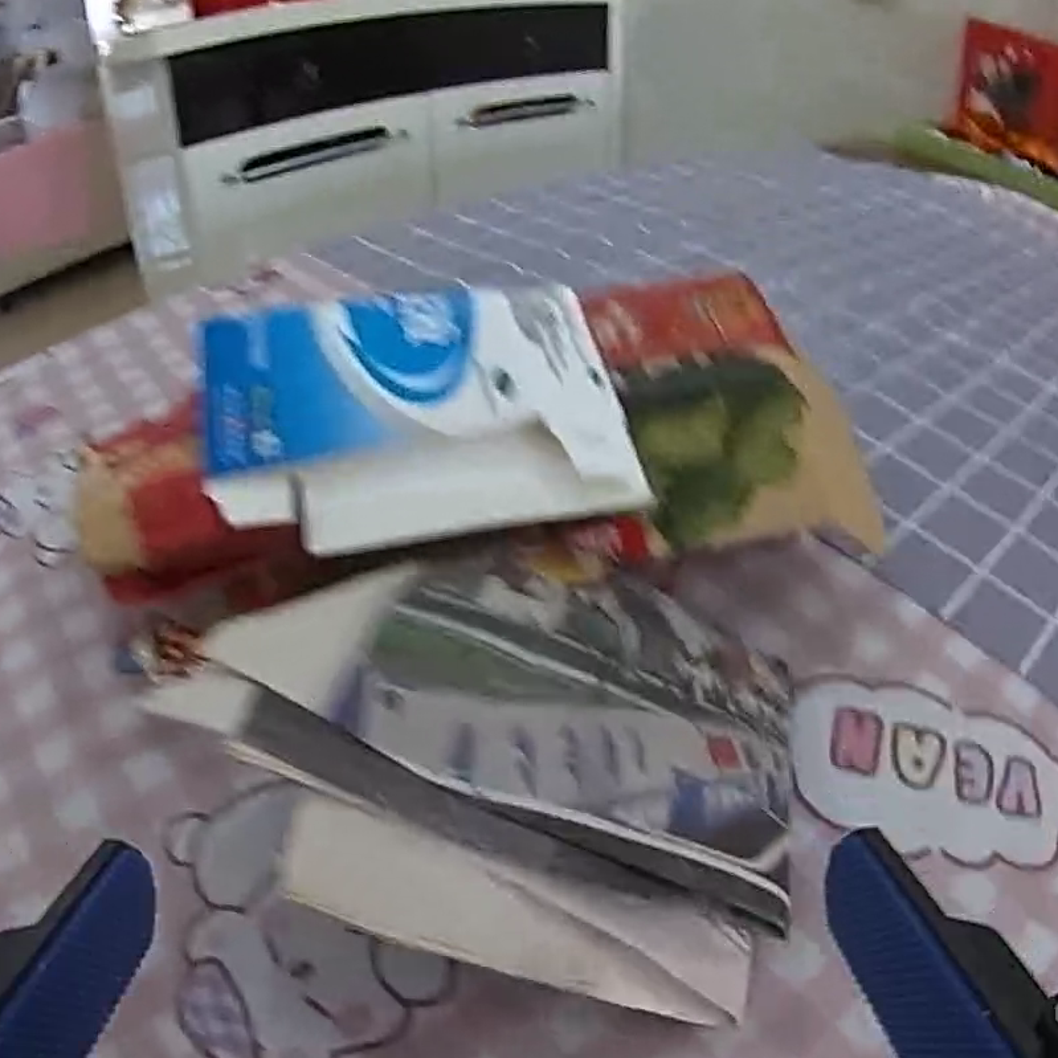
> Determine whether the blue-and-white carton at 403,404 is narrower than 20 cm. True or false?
True.
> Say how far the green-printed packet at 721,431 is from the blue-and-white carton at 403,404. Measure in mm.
Roughly 92 mm.
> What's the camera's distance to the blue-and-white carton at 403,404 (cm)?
Roughly 22.5 cm.
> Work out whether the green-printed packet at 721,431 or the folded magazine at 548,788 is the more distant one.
The green-printed packet.
